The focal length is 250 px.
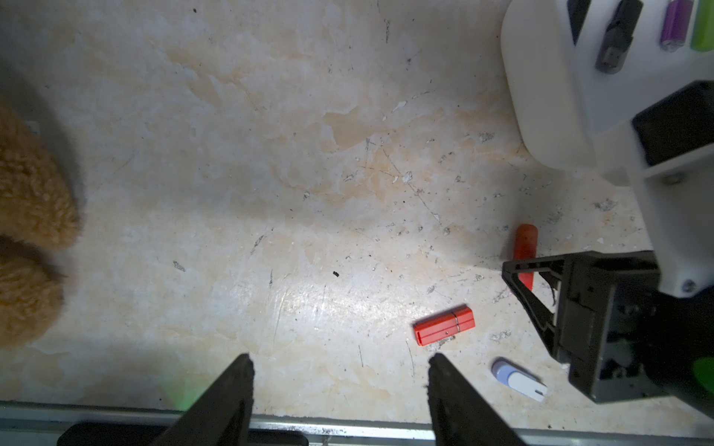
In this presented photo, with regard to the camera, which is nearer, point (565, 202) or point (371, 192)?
point (371, 192)

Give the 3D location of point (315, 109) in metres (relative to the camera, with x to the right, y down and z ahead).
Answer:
(-0.028, -0.085, 0.199)

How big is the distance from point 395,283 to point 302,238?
89mm

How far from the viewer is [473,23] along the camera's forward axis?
8.12 inches

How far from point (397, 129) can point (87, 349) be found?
0.299 m

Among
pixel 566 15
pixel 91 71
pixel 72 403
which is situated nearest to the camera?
pixel 566 15

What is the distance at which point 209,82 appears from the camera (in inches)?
7.43

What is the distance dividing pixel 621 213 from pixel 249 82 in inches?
13.91

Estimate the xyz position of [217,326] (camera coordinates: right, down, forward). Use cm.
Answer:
(-11.0, 8.1, 20.8)

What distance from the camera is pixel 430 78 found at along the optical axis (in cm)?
20.7

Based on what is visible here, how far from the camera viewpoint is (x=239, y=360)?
0.087 meters

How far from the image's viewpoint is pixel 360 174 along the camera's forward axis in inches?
8.20

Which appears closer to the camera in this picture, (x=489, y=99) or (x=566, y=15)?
(x=566, y=15)

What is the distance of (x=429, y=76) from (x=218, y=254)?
0.220 metres

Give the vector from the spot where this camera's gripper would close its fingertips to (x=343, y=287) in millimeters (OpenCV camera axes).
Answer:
(-7, 2, 121)

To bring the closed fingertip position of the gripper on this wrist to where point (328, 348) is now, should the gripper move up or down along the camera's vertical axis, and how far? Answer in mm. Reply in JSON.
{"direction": "down", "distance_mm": 53}

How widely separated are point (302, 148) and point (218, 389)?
164 mm

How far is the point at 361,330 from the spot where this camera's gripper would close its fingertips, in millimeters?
134

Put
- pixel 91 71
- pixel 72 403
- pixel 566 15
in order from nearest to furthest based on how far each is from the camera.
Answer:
1. pixel 566 15
2. pixel 91 71
3. pixel 72 403

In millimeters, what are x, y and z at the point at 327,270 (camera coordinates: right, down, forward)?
(-20, 38, 213)

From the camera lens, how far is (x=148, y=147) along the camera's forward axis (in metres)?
0.188

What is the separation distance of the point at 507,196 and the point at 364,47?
17.1 cm

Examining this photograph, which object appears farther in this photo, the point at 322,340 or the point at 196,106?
the point at 322,340

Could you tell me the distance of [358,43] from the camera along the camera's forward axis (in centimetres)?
19.8

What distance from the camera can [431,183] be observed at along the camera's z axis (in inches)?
8.50

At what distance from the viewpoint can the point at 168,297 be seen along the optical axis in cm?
20.1

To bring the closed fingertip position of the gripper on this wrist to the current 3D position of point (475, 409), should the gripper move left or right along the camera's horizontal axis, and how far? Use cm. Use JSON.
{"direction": "right", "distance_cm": 3.5}
